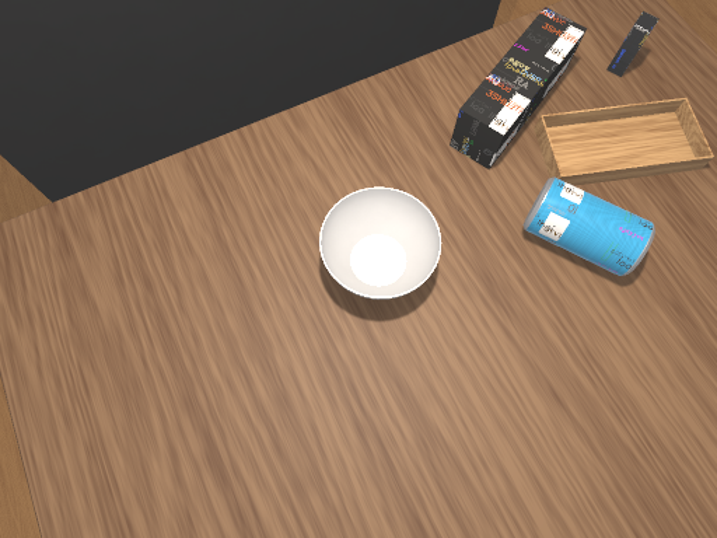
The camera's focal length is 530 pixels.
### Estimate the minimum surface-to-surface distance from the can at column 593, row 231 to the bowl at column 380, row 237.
4.2 inches

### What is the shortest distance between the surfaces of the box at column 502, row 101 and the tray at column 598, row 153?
0.5 inches

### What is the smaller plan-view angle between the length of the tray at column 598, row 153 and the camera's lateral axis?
8 degrees

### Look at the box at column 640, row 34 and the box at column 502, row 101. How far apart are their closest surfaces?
2.1 inches

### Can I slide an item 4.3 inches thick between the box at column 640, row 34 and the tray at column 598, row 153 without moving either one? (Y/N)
N

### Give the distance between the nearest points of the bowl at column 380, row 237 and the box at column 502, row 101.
4.6 inches

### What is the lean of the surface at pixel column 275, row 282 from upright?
90 degrees

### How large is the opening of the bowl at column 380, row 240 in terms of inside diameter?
4.9 inches

